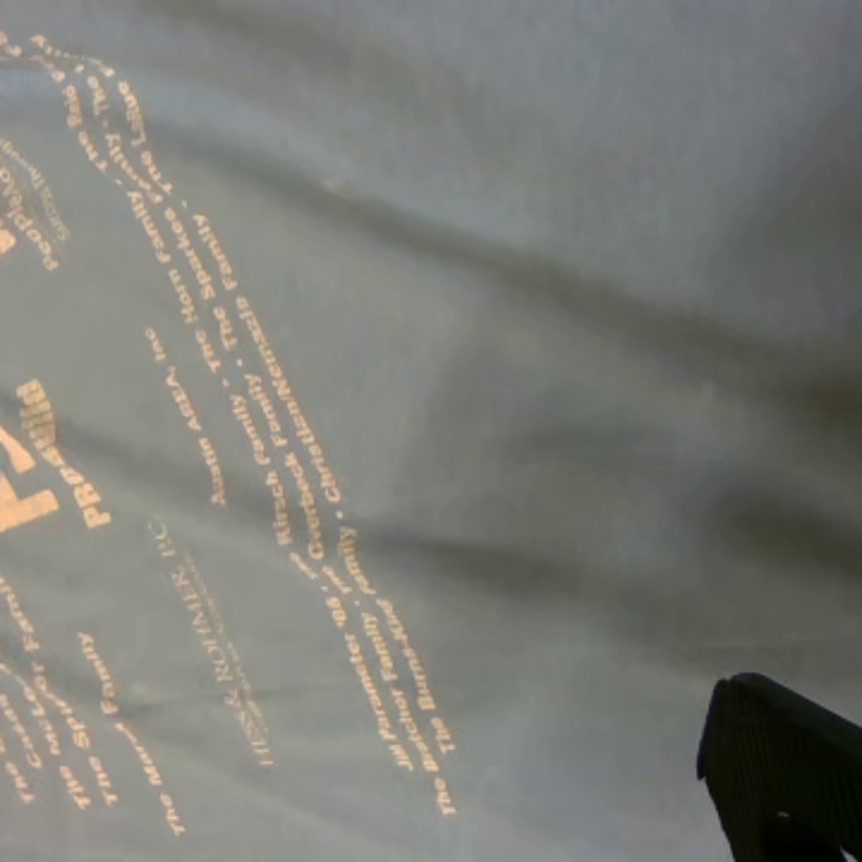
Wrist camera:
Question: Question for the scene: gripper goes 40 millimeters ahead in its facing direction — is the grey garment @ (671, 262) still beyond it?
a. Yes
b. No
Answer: a

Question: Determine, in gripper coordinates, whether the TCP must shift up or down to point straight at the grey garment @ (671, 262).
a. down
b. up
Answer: b

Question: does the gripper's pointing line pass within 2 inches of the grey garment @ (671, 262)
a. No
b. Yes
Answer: a

